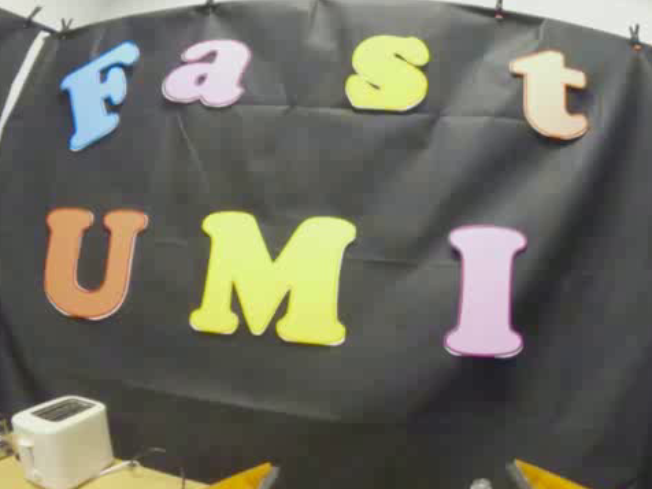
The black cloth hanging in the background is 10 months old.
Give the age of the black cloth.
10 months
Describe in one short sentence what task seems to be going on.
The gripper seems to be working at a table with a kitchen appliance on it, but the exact task isn't clear.
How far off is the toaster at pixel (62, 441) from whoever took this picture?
26.1 inches
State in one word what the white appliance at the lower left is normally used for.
Toasting
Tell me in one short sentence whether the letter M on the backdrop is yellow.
Yes, the letter M is yellow.
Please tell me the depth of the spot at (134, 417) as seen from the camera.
36.7 inches
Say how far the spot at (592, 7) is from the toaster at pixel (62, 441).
71.7 inches
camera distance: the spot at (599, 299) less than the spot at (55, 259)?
yes
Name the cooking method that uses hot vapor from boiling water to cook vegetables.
Steaming
